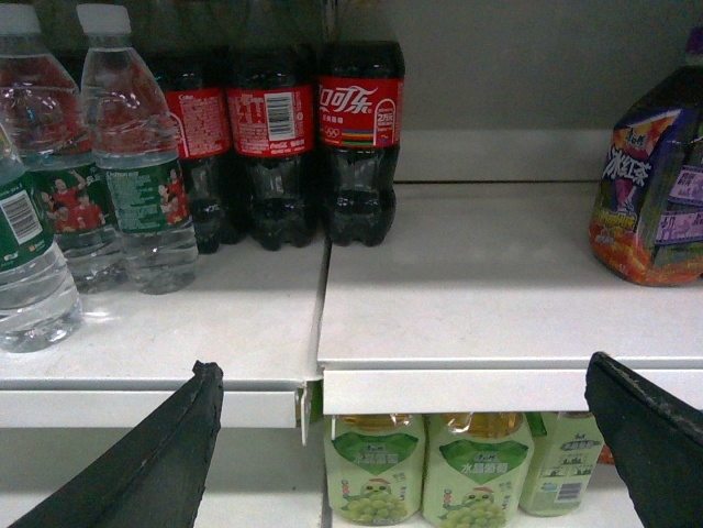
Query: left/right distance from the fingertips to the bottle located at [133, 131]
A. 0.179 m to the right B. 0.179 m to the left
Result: B
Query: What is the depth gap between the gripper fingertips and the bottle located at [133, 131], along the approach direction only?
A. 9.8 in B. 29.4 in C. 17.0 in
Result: A
